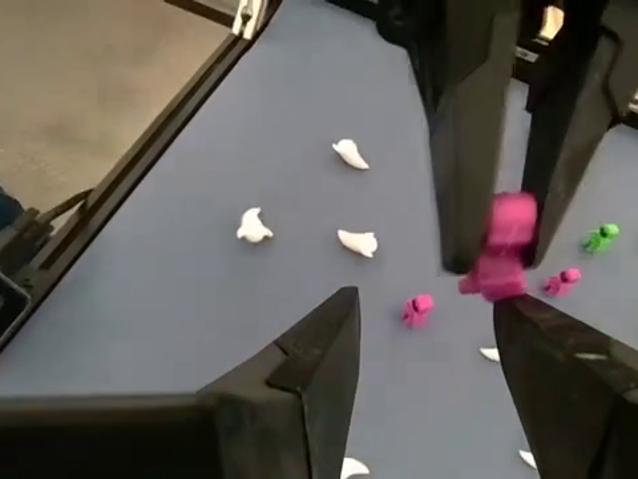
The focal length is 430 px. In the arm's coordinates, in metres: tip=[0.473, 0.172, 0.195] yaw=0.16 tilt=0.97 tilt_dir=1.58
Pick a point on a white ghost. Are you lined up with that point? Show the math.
White ghost: pixel (347, 151)
Going straight down, the gripper lands at: (426, 312)
Error right in the picture ≈ -0.006 m
Error up in the picture ≈ 0.224 m
Picture right, in the arm's axes = (cos(yaw), sin(yaw)) = (cos(0.16), sin(0.16)) = (0.987, 0.159)
Picture up, in the arm's axes = (-sin(yaw), cos(yaw)) = (-0.159, 0.987)
Move = error right × picture right + error up × picture up = -0.006 × (0.987, 0.159) + 0.224 × (-0.159, 0.987) = (-0.042, 0.220) m
Goal = tip + move = (0.473, 0.172) + (-0.042, 0.220) = (0.431, 0.392) m
Distance to move = √((-0.042)² + 0.220²) = 0.224 m
Lined up (within 0.02 m)? 0.224 ≥ 0.02, so no
